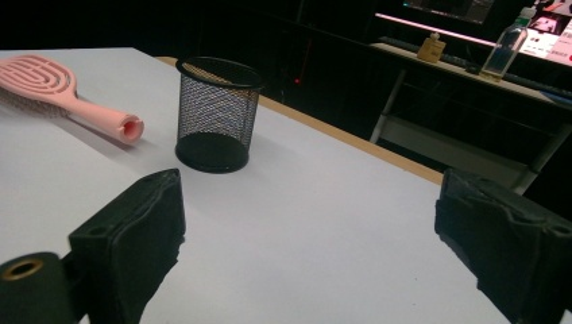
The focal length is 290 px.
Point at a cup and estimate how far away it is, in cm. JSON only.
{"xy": [221, 84], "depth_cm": 25.9}
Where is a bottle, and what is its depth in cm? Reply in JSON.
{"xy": [513, 37], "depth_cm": 104.6}
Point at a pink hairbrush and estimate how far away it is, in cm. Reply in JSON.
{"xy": [37, 77], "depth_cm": 32.7}
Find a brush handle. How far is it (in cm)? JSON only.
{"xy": [120, 124], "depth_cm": 28.9}
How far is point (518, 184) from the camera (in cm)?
149.0
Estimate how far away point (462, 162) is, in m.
1.602
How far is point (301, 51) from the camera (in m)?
2.009
